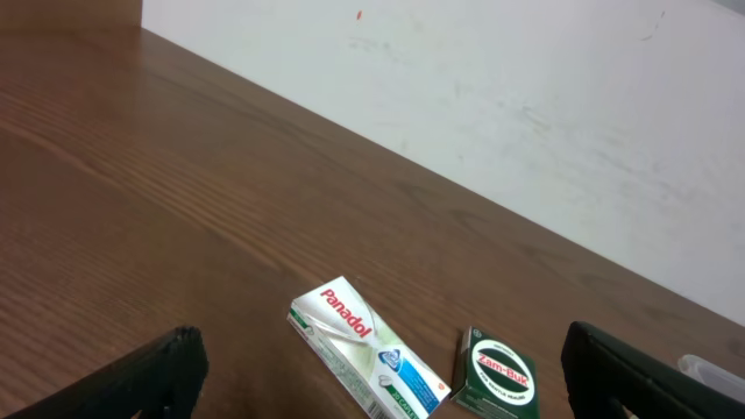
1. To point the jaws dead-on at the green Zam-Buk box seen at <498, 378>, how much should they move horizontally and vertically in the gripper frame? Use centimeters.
Right 9.6 centimeters; down 17.3 centimeters
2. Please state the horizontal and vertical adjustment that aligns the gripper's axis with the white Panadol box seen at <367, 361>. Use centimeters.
Left 0.5 centimeters; down 13.1 centimeters
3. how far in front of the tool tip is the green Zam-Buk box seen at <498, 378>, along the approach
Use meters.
0.133 meters
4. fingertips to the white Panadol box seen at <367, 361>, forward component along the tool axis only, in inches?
4.4 inches
